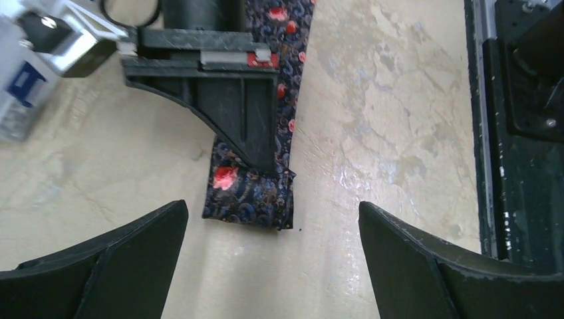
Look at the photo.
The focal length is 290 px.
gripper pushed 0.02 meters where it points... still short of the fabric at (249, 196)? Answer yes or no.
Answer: yes
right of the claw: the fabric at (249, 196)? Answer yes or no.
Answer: no
